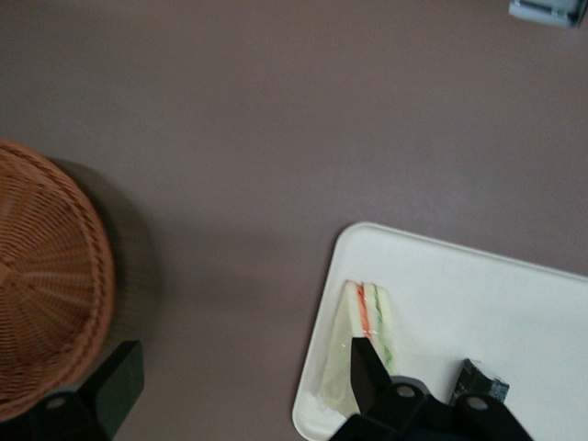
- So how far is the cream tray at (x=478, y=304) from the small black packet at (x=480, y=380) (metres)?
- ~0.083 m.
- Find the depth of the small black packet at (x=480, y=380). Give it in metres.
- ~0.382 m.
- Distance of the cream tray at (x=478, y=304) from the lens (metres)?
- ~0.415 m.
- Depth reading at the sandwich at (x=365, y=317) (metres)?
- ~0.411 m.
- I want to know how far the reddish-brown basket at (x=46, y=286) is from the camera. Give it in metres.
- ~0.401 m.
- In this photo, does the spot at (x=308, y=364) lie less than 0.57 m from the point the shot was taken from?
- Yes.
